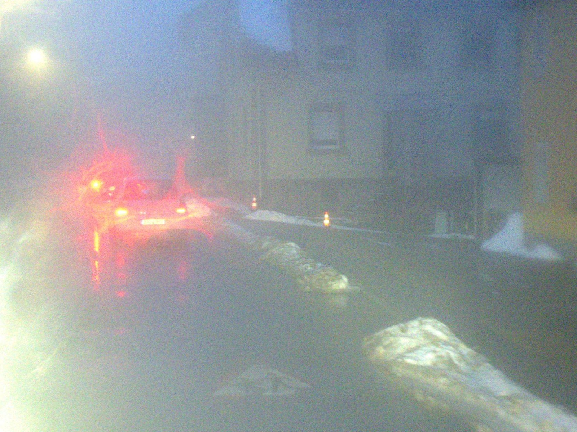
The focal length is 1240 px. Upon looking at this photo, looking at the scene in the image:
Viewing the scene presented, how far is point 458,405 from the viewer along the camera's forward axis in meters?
8.98

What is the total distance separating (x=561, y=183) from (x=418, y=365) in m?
17.7

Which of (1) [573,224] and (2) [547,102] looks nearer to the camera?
(1) [573,224]

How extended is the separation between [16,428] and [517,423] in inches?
129

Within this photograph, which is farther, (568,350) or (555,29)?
(555,29)

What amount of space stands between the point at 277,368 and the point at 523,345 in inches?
121

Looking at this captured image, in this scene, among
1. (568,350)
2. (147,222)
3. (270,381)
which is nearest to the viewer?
(270,381)

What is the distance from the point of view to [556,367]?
35.4 ft

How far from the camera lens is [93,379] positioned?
9.94 meters

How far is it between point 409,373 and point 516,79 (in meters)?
31.6

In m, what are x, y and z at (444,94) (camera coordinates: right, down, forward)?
(5.10, -3.95, 40.24)

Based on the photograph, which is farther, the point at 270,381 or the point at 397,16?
the point at 397,16

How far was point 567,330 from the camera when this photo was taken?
13.4 metres

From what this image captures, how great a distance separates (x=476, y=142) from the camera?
132 feet

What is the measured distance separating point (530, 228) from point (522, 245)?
543 mm

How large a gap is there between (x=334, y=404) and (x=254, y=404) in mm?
587

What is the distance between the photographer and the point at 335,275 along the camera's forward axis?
17086mm

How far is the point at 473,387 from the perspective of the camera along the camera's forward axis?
951 cm

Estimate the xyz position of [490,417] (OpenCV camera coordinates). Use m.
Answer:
(1.39, 1.38, 8.50)

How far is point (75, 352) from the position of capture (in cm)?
1128

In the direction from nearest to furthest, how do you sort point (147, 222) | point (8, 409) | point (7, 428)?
point (7, 428)
point (8, 409)
point (147, 222)

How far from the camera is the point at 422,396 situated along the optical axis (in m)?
9.33

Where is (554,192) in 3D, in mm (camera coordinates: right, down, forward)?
(6127, -537, 28419)
